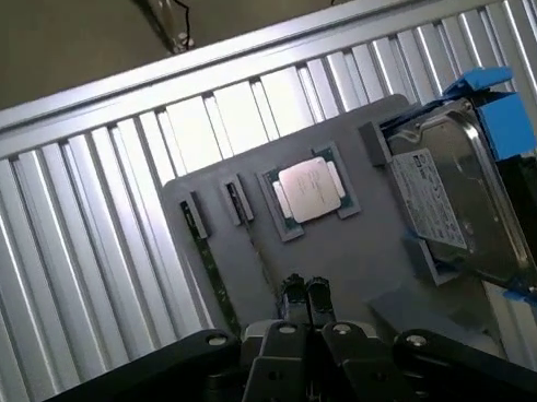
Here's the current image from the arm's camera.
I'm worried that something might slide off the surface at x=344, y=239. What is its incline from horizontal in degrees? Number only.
1
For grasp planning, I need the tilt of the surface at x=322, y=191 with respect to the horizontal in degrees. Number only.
2
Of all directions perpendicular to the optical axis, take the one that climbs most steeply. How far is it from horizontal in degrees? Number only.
3
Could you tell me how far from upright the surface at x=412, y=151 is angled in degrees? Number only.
1
